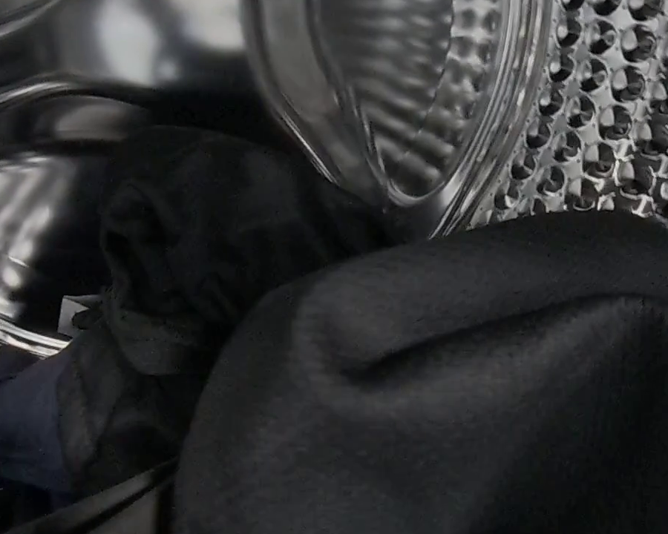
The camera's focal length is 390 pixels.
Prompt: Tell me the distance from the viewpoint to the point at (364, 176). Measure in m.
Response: approx. 0.246 m

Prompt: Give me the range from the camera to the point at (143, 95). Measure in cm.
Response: approx. 17.2 cm

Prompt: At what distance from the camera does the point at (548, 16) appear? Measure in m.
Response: approx. 0.222 m

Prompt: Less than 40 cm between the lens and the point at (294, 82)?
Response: yes

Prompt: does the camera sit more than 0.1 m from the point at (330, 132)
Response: yes

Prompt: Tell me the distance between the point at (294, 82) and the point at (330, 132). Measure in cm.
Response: approx. 3.8 cm

